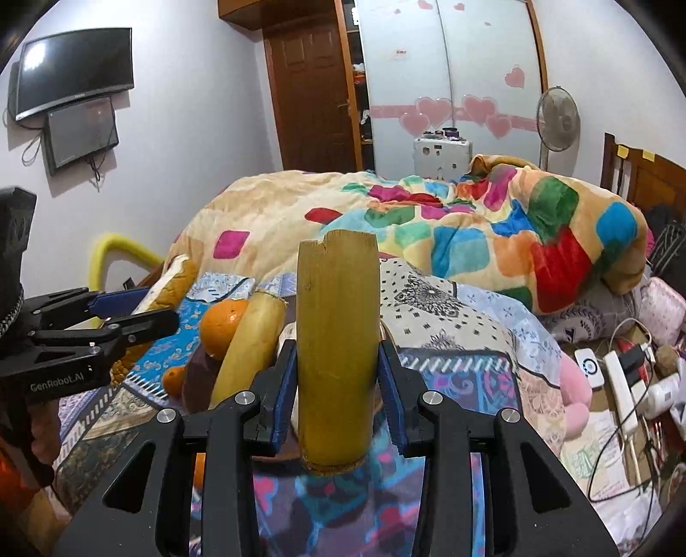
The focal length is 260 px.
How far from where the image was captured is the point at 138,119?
0.946 metres

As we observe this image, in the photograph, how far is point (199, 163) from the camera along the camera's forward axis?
153.9cm

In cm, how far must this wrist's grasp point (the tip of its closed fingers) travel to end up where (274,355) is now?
8.1

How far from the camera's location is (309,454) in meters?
0.099

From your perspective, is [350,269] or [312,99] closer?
[350,269]

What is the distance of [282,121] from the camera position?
231.1 cm

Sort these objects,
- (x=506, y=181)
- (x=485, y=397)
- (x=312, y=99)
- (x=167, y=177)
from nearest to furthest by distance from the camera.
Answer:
(x=485, y=397) < (x=506, y=181) < (x=167, y=177) < (x=312, y=99)

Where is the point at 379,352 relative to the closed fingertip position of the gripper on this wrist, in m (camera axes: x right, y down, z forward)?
(0.017, -0.008, -0.023)

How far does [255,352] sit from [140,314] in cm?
8.6

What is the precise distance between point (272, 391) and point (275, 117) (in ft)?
9.453

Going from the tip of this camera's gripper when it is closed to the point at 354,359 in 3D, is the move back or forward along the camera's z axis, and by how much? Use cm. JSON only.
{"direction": "back", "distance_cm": 3.0}

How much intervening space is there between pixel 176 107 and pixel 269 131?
1.325m

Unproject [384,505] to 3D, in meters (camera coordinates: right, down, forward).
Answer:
(0.031, 0.141, 0.123)

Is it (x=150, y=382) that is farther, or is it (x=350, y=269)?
(x=150, y=382)

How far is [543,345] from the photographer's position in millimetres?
335

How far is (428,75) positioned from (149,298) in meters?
2.073

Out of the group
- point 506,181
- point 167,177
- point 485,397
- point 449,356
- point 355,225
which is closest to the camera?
point 485,397

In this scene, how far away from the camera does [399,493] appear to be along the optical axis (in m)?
0.128

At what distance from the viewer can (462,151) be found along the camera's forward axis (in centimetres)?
131.1

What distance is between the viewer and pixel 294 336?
0.191m

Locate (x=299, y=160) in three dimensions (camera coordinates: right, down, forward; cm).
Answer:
(-37.5, -128.0, 252.5)

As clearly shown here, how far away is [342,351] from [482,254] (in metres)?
0.445

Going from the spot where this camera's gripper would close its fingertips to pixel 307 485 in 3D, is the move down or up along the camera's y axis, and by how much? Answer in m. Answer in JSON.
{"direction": "down", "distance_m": 0.099}

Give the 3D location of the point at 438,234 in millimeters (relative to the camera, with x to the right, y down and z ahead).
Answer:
(202, -97, 487)

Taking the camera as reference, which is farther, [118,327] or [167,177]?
[167,177]

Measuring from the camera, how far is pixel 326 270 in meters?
0.099

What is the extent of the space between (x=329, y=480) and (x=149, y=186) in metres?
1.607
